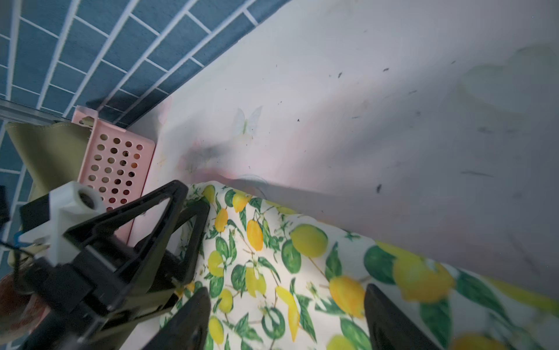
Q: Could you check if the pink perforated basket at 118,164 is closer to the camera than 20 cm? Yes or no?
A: No.
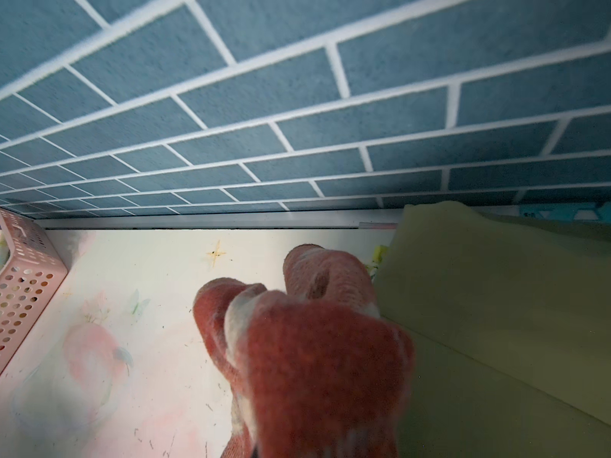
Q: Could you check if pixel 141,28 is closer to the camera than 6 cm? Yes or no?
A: No.
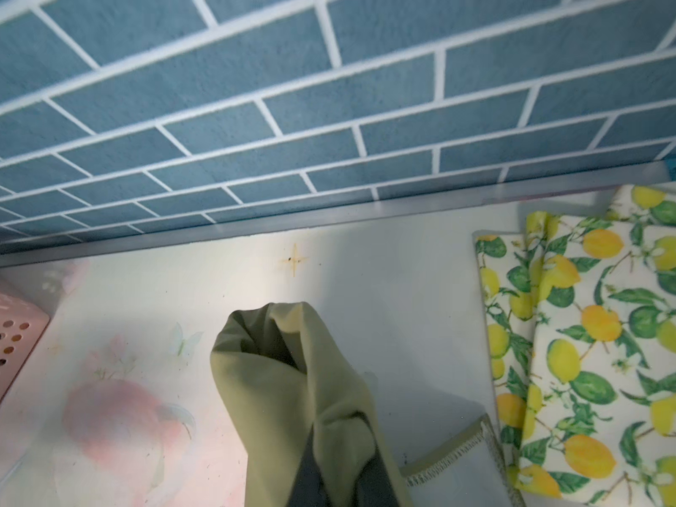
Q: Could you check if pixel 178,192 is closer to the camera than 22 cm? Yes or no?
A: No.
